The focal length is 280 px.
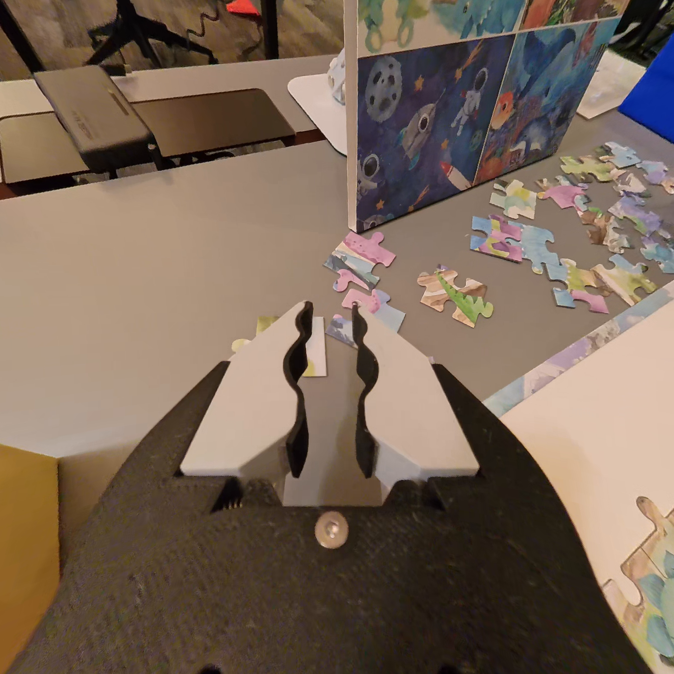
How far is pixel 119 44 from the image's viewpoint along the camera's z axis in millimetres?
1405

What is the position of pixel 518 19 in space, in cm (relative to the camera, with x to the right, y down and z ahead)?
(13.2, -23.1, 20.6)

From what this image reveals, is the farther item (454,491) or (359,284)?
(359,284)

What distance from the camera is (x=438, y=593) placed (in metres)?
0.04

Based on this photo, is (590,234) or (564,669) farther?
(590,234)

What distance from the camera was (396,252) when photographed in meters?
0.24

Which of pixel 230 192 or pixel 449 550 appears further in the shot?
pixel 230 192

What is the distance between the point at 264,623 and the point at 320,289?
194mm

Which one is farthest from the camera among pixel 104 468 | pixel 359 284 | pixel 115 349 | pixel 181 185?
pixel 181 185

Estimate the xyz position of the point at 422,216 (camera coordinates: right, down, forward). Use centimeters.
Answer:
(8.1, -11.5, 26.9)

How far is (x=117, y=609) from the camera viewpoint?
0.04 m

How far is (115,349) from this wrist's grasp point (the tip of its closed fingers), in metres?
0.14

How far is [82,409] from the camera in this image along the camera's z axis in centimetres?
16.1

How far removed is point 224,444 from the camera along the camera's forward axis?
0.226 ft

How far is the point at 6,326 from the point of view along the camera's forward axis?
0.578 feet

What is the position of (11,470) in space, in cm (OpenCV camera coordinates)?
(-13.5, 5.5, 11.7)

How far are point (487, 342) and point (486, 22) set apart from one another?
0.723ft

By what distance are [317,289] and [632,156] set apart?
461 millimetres

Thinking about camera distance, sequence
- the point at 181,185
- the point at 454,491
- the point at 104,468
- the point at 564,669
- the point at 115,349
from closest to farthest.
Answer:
the point at 564,669 < the point at 454,491 < the point at 104,468 < the point at 115,349 < the point at 181,185

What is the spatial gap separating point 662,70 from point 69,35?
108.52 inches

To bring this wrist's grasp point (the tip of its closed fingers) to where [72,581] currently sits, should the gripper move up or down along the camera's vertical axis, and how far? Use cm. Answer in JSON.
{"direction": "down", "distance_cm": 5.5}

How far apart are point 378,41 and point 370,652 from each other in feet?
0.81

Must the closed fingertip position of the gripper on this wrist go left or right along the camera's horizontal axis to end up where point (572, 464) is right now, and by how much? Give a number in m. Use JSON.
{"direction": "right", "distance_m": 0.149}

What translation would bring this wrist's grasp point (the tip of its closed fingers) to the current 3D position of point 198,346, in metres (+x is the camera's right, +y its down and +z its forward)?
(-0.091, 0.021, 0.033)

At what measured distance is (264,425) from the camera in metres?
0.07

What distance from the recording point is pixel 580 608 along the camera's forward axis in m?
0.04

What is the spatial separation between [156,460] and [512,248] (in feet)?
0.99
